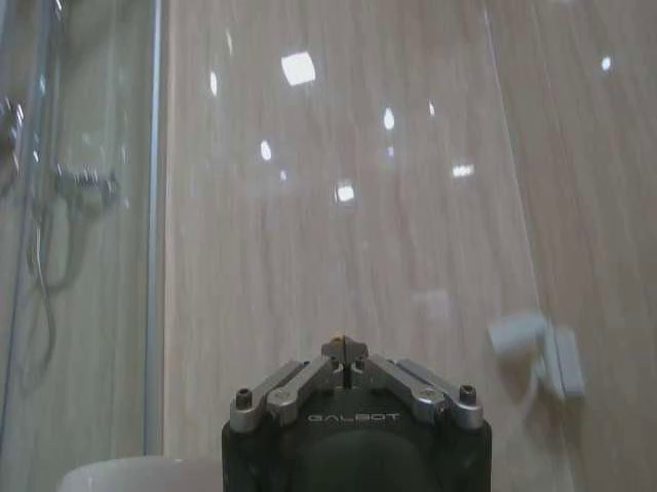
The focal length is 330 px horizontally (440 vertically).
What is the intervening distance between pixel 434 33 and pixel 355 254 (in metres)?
0.551

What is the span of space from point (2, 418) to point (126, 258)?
602 mm

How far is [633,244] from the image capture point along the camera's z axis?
443 millimetres

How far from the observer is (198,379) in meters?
0.934

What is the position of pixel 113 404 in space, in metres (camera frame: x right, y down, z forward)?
(-0.583, 0.307, 0.881)

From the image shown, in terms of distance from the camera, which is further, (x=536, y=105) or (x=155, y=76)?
(x=155, y=76)

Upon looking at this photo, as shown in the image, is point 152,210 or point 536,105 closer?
point 536,105

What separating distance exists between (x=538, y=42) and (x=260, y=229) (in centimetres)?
75.6

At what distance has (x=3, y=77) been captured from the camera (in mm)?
1173

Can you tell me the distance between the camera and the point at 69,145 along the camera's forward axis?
1197 millimetres

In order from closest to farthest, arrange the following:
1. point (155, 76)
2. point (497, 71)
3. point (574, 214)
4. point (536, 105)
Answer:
point (574, 214) < point (536, 105) < point (497, 71) < point (155, 76)

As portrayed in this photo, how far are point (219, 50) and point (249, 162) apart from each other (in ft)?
1.176

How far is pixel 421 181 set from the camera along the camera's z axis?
2.932 ft

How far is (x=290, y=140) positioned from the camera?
1.014m

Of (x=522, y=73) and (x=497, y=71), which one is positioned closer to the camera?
(x=522, y=73)

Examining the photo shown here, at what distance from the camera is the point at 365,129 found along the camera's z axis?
3.160 ft

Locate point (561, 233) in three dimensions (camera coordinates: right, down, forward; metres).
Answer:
(0.448, -0.028, 0.639)

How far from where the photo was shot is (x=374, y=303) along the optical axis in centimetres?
86.8

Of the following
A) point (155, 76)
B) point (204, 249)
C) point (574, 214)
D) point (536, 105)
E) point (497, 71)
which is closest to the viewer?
point (574, 214)

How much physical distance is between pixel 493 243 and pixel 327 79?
0.600m

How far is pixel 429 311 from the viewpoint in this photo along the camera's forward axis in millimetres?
827

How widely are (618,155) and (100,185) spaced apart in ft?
4.471

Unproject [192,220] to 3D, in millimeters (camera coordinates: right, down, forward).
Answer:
(-440, -75, 1053)
